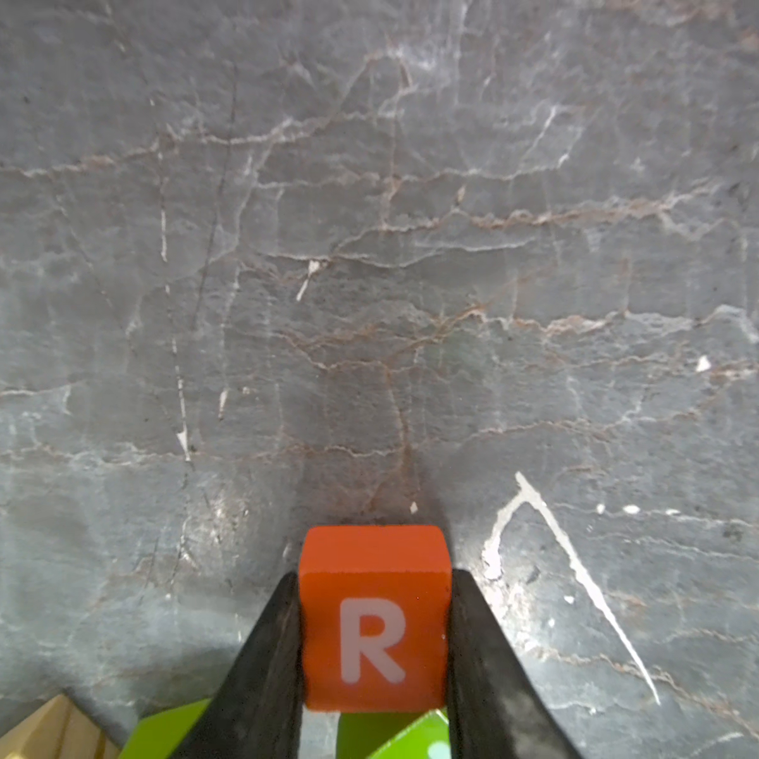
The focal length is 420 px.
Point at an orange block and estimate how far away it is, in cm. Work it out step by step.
Location: (372, 573)
Endpoints: (302, 618), (446, 618)
Size in the image = 446 − 302 = 144 px
Actual size ≈ 2.8 cm
Distance = focal length × actual size / size in the image = 420 × 2.8 / 144 = 8.2 cm
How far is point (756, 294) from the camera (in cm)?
9.2
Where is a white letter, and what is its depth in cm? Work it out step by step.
Location: (355, 607)
Endpoints: (341, 641), (398, 641)
Size in the image = 398 − 341 = 57 px
Actual size ≈ 1.1 cm
Distance = focal length × actual size / size in the image = 420 × 1.1 / 57 = 8.1 cm
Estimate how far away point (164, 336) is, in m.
0.091
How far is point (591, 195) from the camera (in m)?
0.088
